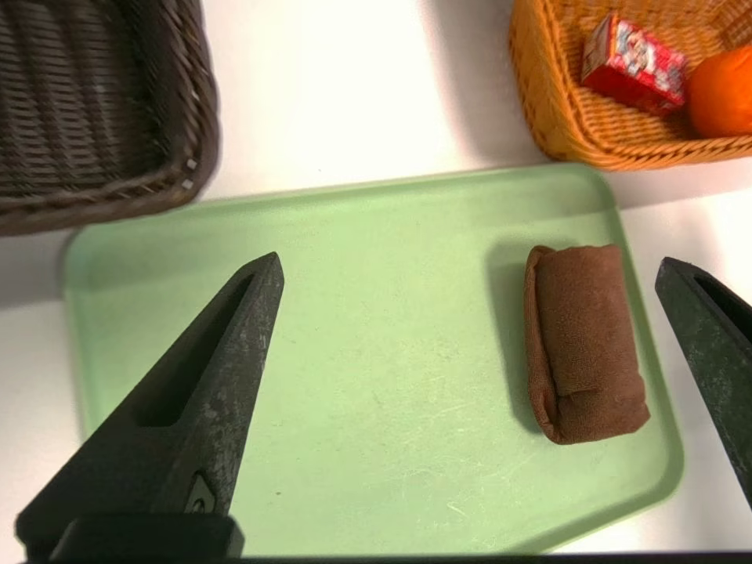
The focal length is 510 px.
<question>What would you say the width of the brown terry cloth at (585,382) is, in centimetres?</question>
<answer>7.1 centimetres</answer>
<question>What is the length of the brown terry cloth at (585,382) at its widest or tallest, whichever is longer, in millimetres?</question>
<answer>124 millimetres</answer>
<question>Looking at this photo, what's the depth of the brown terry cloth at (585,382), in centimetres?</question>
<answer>32.0 centimetres</answer>
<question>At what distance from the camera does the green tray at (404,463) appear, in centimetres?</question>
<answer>32.9 centimetres</answer>
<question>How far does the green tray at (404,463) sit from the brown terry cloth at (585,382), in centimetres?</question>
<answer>12.8 centimetres</answer>
